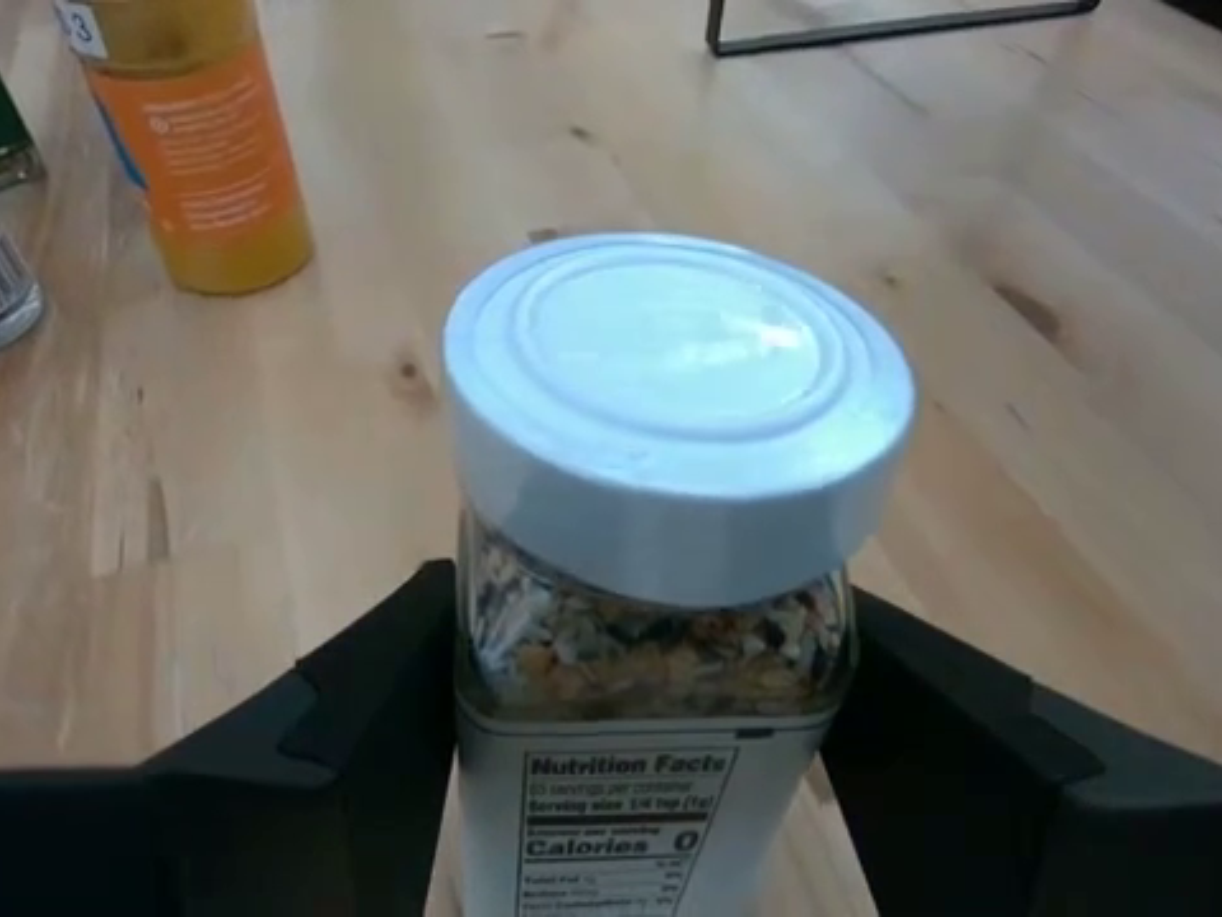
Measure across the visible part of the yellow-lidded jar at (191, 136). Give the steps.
Physical size ≈ 4.3 cm
Edge pixels: (120, 154), (278, 114)
Size in pixels = sqrt((278 - 120)^2 + (154 - 114)^2) = 163 px
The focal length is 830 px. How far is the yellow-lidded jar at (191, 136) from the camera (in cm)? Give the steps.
Depth = focal length * physical size / size in pixels = 830 * 4.3 / 163 = 21.9 cm
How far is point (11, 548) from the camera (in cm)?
19.6
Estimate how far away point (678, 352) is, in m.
0.075
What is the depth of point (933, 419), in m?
0.224
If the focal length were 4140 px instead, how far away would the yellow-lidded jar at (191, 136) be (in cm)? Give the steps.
Depth = focal length * physical size / size in pixels = 4140 * 4.3 / 163 = 109.2 cm
